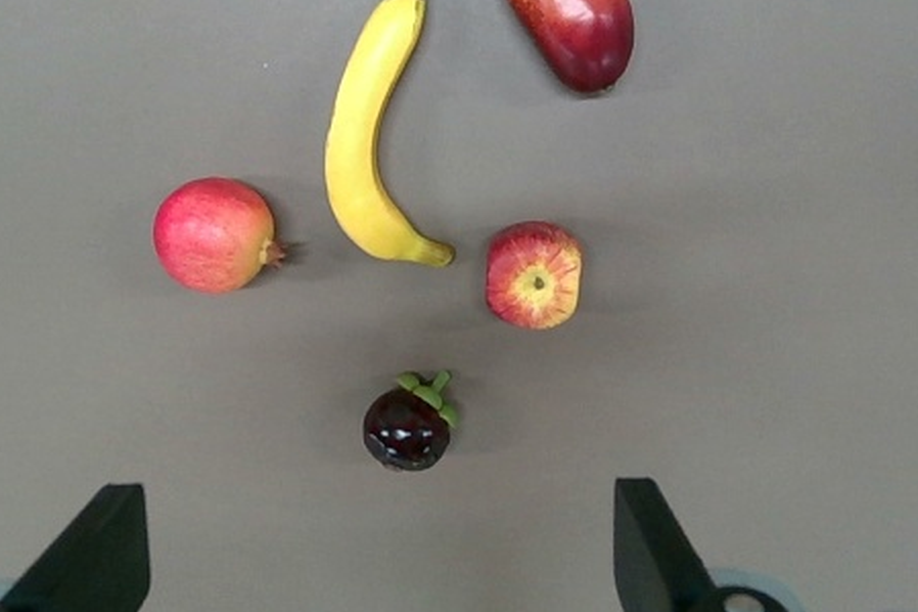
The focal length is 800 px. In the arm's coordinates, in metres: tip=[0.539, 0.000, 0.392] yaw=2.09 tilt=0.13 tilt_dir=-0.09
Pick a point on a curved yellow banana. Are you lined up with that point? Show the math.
Curved yellow banana: pixel (366, 132)
Going straight down, the gripper lands at: (463, 177)
Error right in the image ~ -0.060 m
Error up in the image ~ 0.036 m
Image right, in the arm's axes = (cos(yaw), sin(yaw)) = (cos(2.09), sin(2.09)) = (-0.496, 0.868)
Image up, in the arm's axes = (-sin(yaw), cos(yaw)) = (-0.868, -0.496)
Move = error right * image right + error up * image up = -0.060 * (-0.496, 0.868) + 0.036 * (-0.868, -0.496) = (-0.001, -0.070) m
New position = tip + move = (0.539, 0.000) + (-0.001, -0.070) = (0.538, -0.070) m
Length of the move = sqrt((-0.001)**2 + (-0.070)**2) = 0.070 m
Lined up (within 0.02 m)? 0.070 >= 0.02, so no
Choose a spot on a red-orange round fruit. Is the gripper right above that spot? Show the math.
Red-orange round fruit: pixel (211, 236)
Going straight down, the gripper lands at: (463, 177)
Error right in the image ~ -0.159 m
Error up in the image ~ -0.026 m
Image right, in the arm's axes = (cos(yaw), sin(yaw)) = (cos(2.09), sin(2.09)) = (-0.496, 0.868)
Image up, in the arm's axes = (-sin(yaw), cos(yaw)) = (-0.868, -0.496)
Move = error right * image right + error up * image up = -0.159 * (-0.496, 0.868) + (-0.026) * (-0.868, -0.496) = (0.101, -0.125) m
New position = tip + move = (0.539, 0.000) + (0.101, -0.125) = (0.640, -0.125) m
Length of the move = sqrt(0.101**2 + (-0.125)**2) = 0.161 m
Lined up (within 0.02 m)? 0.161 >= 0.02, so no
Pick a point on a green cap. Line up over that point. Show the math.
Green cap: pixel (426, 391)
Going straight down, the gripper lands at: (463, 177)
Error right in the image ~ -0.027 m
Error up in the image ~ -0.147 m
Image right, in the arm's axes = (cos(yaw), sin(yaw)) = (cos(2.09), sin(2.09)) = (-0.496, 0.868)
Image up, in the arm's axes = (-sin(yaw), cos(yaw)) = (-0.868, -0.496)
Move = error right * image right + error up * image up = -0.027 * (-0.496, 0.868) + (-0.147) * (-0.868, -0.496) = (0.141, 0.049) m
New position = tip + move = (0.539, 0.000) + (0.141, 0.049) = (0.680, 0.049) m
Length of the move = sqrt(0.141**2 + 0.049**2) = 0.149 m
Lined up already (within 0.02 m)? 0.149 >= 0.02, so no
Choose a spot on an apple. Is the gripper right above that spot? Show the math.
Apple: pixel (536, 277)
Going straight down, the gripper lands at: (463, 177)
Error right in the image ~ 0.048 m
Error up in the image ~ -0.054 m
Image right, in the arm's axes = (cos(yaw), sin(yaw)) = (cos(2.09), sin(2.09)) = (-0.496, 0.868)
Image up, in the arm's axes = (-sin(yaw), cos(yaw)) = (-0.868, -0.496)
Move = error right * image right + error up * image up = 0.048 * (-0.496, 0.868) + (-0.054) * (-0.868, -0.496) = (0.023, 0.068) m
New position = tip + move = (0.539, 0.000) + (0.023, 0.068) = (0.562, 0.068) m
Length of the move = sqrt(0.023**2 + 0.068**2) = 0.072 m
Lined up (within 0.02 m)? 0.072 >= 0.02, so no
